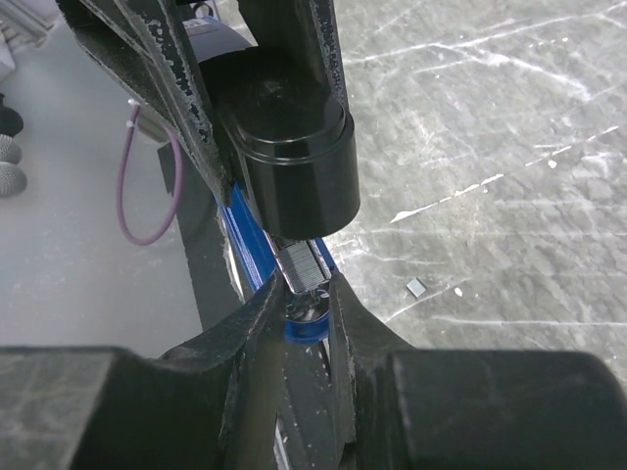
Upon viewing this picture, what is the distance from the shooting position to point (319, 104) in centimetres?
8.7

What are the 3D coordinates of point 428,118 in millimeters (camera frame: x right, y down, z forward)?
(109, -115, 388)

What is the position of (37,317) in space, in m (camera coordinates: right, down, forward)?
(-0.358, 0.107, 0.482)

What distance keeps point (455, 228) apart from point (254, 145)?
305mm

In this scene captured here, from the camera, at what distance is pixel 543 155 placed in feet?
1.136

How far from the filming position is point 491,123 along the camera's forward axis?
1.204 ft

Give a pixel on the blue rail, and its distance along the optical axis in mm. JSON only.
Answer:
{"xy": [246, 235], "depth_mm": 157}

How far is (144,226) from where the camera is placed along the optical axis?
461 mm

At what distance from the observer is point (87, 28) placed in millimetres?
115

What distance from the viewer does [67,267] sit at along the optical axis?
0.485 m

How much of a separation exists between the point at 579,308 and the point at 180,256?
1.287 ft

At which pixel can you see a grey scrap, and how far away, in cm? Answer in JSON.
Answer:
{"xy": [416, 288], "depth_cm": 35.3}

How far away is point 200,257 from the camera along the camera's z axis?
42.6 cm

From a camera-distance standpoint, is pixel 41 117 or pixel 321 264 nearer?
pixel 321 264

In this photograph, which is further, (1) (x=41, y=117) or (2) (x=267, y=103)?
(1) (x=41, y=117)

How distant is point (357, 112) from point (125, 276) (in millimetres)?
328

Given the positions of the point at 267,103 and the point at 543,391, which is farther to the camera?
the point at 267,103

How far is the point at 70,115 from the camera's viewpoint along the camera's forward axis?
0.549m

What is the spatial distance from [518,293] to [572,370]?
32.9 cm
